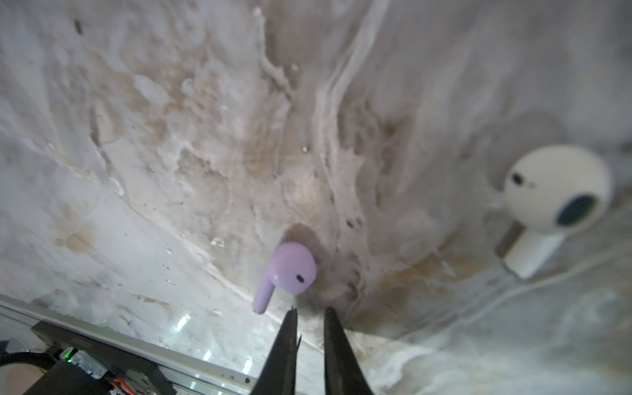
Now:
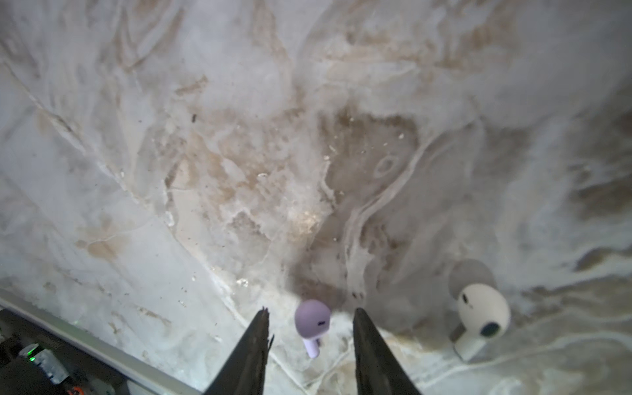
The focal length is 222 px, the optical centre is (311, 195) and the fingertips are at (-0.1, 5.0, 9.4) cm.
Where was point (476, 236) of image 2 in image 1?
[526, 67]
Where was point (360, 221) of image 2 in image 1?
[332, 107]
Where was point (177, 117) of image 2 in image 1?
[62, 36]
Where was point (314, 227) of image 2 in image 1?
[273, 140]
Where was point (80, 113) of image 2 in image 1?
out of view
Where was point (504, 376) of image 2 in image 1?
[588, 289]
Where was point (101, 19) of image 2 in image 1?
out of view
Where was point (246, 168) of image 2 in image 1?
[164, 80]
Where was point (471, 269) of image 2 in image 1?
[523, 131]
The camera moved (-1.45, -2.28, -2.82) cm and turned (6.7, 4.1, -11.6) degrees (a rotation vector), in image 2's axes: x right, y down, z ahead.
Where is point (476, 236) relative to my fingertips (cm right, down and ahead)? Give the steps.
Match in image 1: (526, 67)
Lens distortion: small
Without the rotation = (526, 67) rotated by (-6.7, -4.1, 11.6) degrees = (505, 145)
Disparity in y = 145 − 236 = -91 px
Pixels from centre = 145 − 195 = -50 px
Depth = (focal length × move down − pixels from centre × move ahead) ÷ disparity = (222 × (-2.28) − (-50) × (-2.82)) ÷ (-91) = (-506.16 − 141) ÷ (-91) = -647.16 ÷ (-91) = 7.1 cm
Right of the camera = (x − centre x) × depth ÷ focal length = (476 − 311) × 7.1 ÷ 222 = 5.3 cm
Down from the camera = (y − centre y) × depth ÷ focal length = (236 − 195) × 7.1 ÷ 222 = 1.3 cm
From the fingertips = (right, down, depth) − fingertips = (5.3, 1.3, 7.1) − (-0.1, 5.0, 9.4) = (5.4, -3.7, -2.3) cm
Would closing now pinch that exact spot? no
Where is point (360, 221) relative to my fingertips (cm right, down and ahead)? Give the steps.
Match in image 1: (332, 107)
Lens distortion: small
Without the rotation = (332, 107) rotated by (-6.7, -4.1, 11.6) degrees = (330, 140)
Disparity in y = 140 − 221 = -81 px
Pixels from centre = 140 − 195 = -55 px
Depth = (focal length × move down − pixels from centre × move ahead) ÷ disparity = (222 × (-2.28) − (-55) × (-2.82)) ÷ (-81) = (-506.16 − 155.1) ÷ (-81) = -661.26 ÷ (-81) = 8.2 cm
Right of the camera = (x − centre x) × depth ÷ focal length = (360 − 311) × 8.2 ÷ 222 = 1.8 cm
Down from the camera = (y − centre y) × depth ÷ focal length = (221 − 195) × 8.2 ÷ 222 = 1.0 cm
From the fingertips = (right, down, depth) − fingertips = (1.8, 1.0, 8.2) − (-0.1, 5.0, 9.4) = (1.9, -4.0, -1.2) cm
Would closing now pinch that exact spot? no
